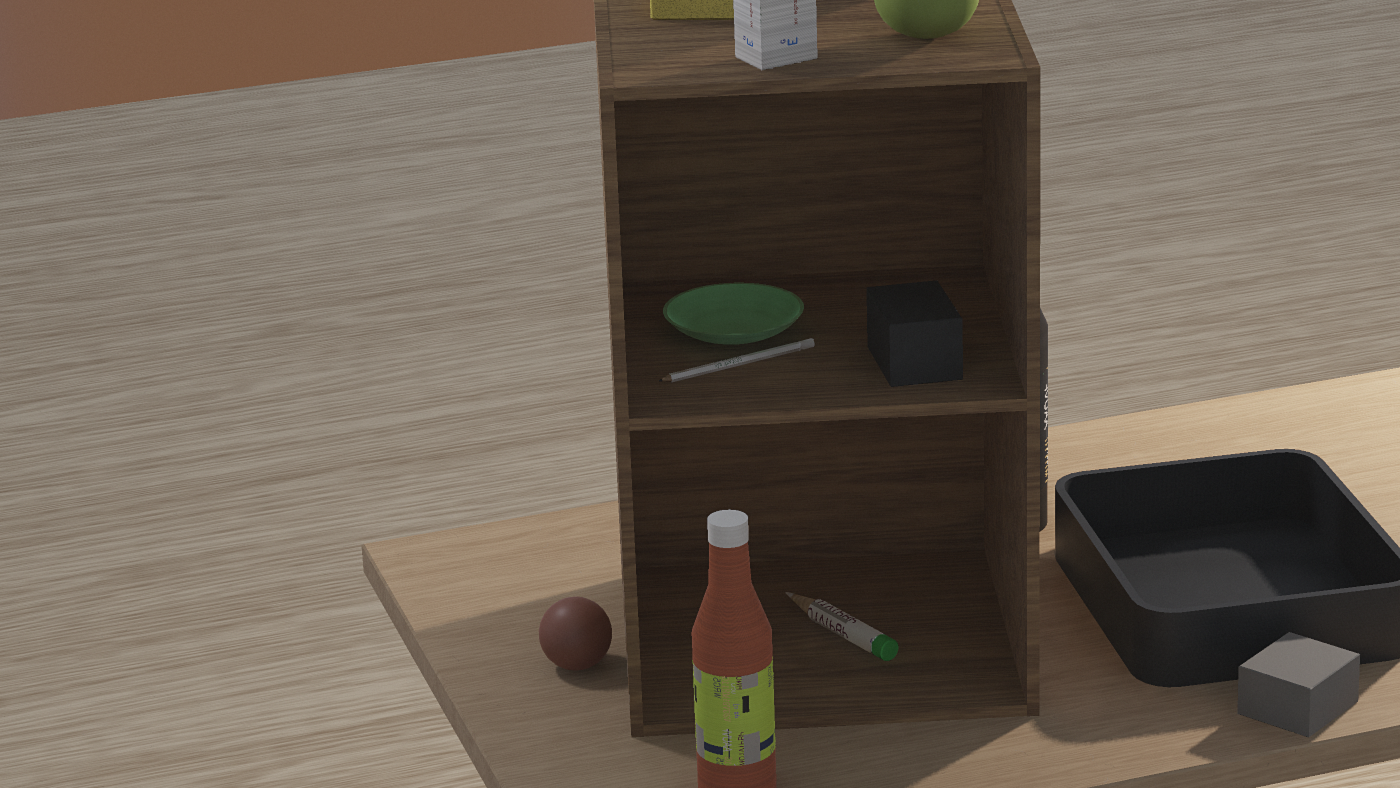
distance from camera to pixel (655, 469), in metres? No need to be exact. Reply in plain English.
Close to 3.1 m.
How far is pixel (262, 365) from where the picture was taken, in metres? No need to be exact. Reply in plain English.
It's 5.9 m away.
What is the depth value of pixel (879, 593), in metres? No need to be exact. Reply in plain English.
It's roughly 3.0 m from the lens.
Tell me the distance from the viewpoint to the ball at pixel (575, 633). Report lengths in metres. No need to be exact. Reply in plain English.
Around 2.9 m.
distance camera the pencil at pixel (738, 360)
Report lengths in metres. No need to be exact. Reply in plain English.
It's roughly 2.8 m from the lens.
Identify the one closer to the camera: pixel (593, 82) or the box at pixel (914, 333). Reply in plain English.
Going with the box at pixel (914, 333).
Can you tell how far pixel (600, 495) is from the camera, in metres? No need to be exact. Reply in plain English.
The depth is 5.4 m.
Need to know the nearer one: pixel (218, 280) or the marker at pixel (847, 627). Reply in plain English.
The marker at pixel (847, 627) is in front.
